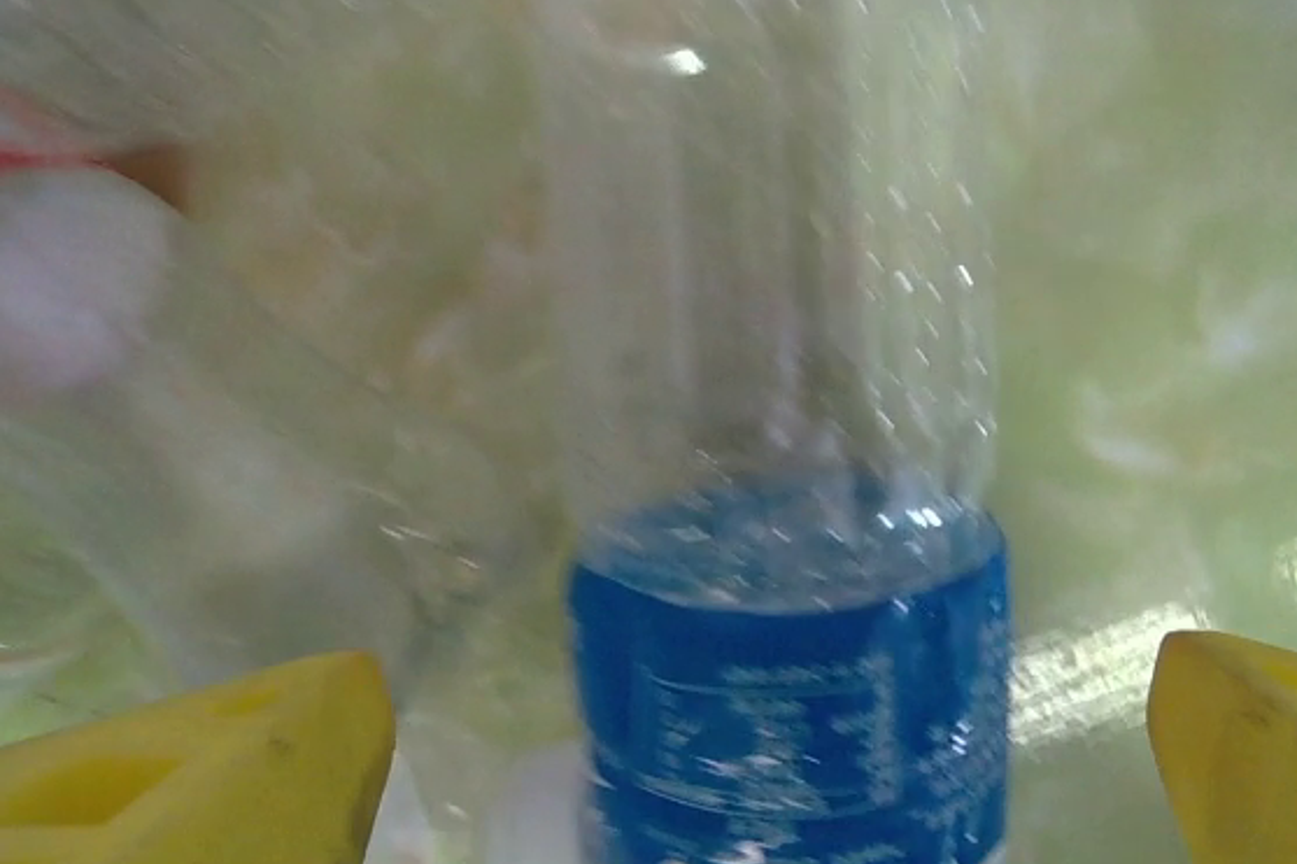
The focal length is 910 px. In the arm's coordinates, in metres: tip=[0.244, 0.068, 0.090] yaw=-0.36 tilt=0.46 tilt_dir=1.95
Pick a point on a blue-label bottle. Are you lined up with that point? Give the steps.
Blue-label bottle: at (788, 704)
Spot straight below the gripper: (817, 613)
Gap right in the picture ≈ -0.003 m
Gap up in the picture ≈ -0.011 m
Picture right, in the arm's axes = (cos(yaw), sin(yaw)) = (cos(-0.36), sin(-0.36)) = (0.936, -0.352)
Picture up, in the arm's axes = (-sin(yaw), cos(yaw)) = (0.352, 0.936)
Move = gap right × picture right + gap up × picture up = -0.003 × (0.936, -0.352) + (-0.011) × (0.352, 0.936) = (-0.007, -0.009) m
Target = tip + move = (0.244, 0.068) + (-0.007, -0.009) = (0.237, 0.059) m
Distance to move = √((-0.007)² + (-0.009)²) = 0.011 m
Lined up (within 0.02 m)? 0.011 < 0.02, so yes
